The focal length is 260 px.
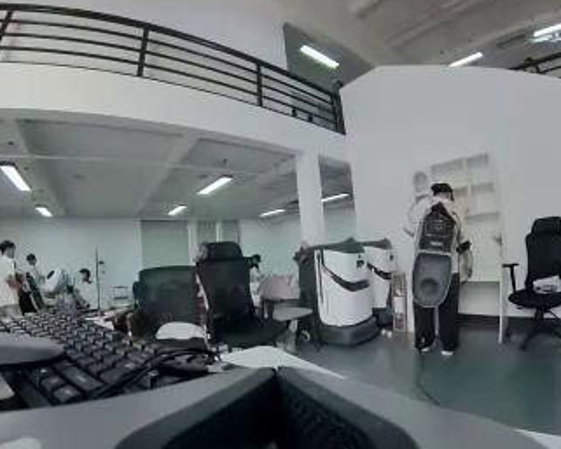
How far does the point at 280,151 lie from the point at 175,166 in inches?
58.46

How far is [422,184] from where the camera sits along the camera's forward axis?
2903 mm

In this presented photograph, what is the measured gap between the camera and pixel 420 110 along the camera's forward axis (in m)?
2.942

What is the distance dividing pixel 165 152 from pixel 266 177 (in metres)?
1.819

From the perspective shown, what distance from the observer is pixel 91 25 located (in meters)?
1.999

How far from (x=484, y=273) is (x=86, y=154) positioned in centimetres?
494.5

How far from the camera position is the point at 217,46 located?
2.862 meters

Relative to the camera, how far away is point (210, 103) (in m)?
2.602

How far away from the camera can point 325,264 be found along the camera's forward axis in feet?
8.461

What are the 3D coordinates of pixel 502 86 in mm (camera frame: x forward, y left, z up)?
(2204, -2401, 1532)

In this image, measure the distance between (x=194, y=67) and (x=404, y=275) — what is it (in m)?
3.294

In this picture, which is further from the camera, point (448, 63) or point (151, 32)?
point (448, 63)

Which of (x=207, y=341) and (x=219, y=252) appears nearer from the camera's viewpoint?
(x=207, y=341)

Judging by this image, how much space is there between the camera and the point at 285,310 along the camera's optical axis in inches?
94.55

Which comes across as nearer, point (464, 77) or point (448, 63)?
point (464, 77)

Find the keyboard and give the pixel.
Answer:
(72, 352)

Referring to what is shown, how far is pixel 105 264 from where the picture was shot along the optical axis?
510.6 cm

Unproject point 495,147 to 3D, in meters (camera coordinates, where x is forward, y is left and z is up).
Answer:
(2.303, -2.266, 0.840)
